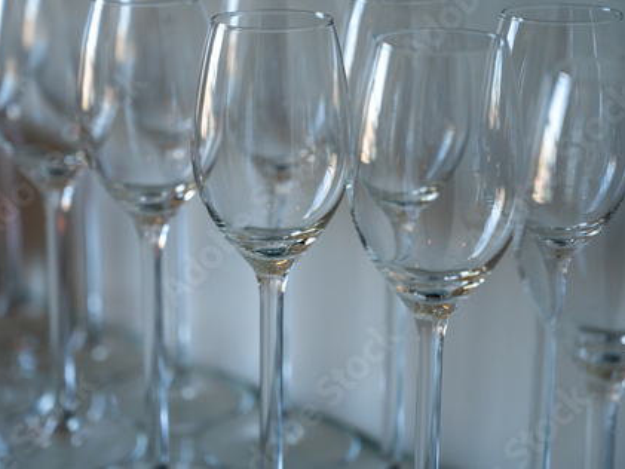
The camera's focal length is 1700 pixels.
[request] Tell me the distance between the camera and the glass stem at (x=155, y=340). (Unit: metres) Roughly is fine. Tell me briefly.
[reply] 0.76 meters.
[request] From the camera's point of view, how much farther is the crystal glass at (x=146, y=153) than the glass rim at (x=443, y=31), in metres? Roughly is fine. Tell me briefly.
[reply] Depth difference is 0.09 meters.
[request] distance from camera to the glass base at (x=297, y=445), in metres? Roughly is fine. Tell me briefly.
[reply] I'd say 0.79 meters.
[request] What's the 3D distance pixel (x=220, y=149) to the crystal glass at (x=146, y=153), in metres? Roughly is fine. Tell me briefly.
[reply] approx 0.08 meters
[request] Which has more distance from the camera: pixel (x=80, y=267) or the wine glass at (x=355, y=52)? Tell me briefly.
[reply] Pixel (x=80, y=267) is more distant.
[request] Which one's nearer, pixel (x=220, y=149) or pixel (x=34, y=134)? Tell me briefly.
[reply] Pretty sure it's pixel (x=220, y=149).
[request] How far away from the viewer does pixel (x=499, y=358) sit, in metres? Roughly is fine. Tell me briefly.
[reply] Depth: 0.74 meters.
